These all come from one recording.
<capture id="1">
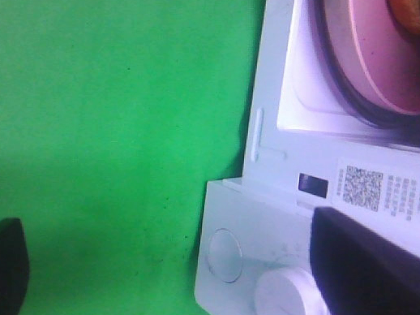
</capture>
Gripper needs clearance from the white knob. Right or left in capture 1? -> left
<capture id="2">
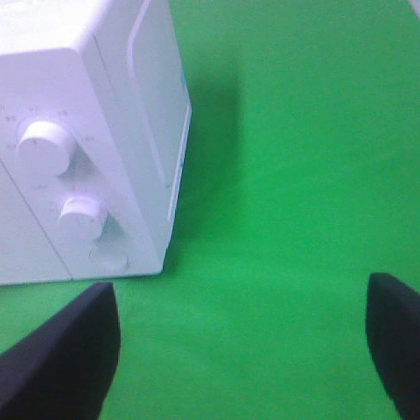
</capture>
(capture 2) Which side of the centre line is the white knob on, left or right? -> left
